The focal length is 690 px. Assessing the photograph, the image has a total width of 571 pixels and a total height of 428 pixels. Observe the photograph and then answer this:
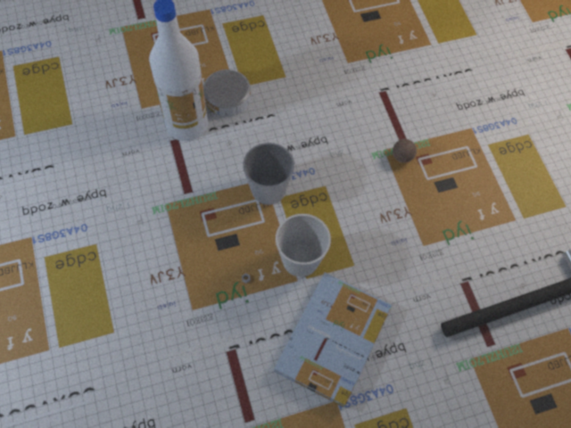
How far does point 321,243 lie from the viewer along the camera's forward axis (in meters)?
1.103

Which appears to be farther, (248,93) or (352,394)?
(248,93)

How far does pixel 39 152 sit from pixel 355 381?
26.43 inches

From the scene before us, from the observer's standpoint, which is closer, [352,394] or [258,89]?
[352,394]

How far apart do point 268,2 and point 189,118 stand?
35.8cm

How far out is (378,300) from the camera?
42.98 inches

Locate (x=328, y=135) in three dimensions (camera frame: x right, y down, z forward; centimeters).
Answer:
(7.9, -14.2, 124.6)

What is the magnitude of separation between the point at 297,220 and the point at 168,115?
29.4cm

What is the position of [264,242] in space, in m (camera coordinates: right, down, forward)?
(-0.035, 0.047, 1.152)

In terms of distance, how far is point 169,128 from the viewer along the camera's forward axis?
1.215 meters

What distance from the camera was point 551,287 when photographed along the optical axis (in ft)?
3.616

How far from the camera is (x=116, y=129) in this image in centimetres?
124.0

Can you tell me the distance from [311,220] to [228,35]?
0.466 metres

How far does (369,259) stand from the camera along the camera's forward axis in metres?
1.143

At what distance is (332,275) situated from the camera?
1.108 meters

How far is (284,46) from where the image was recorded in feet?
4.367

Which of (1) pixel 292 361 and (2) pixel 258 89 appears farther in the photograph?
(2) pixel 258 89
